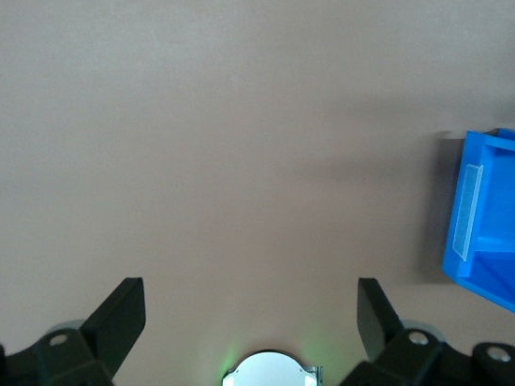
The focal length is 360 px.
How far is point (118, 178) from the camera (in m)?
0.625
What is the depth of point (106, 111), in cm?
59.4
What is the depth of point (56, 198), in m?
0.638
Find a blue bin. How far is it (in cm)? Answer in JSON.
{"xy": [507, 252], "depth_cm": 64.3}
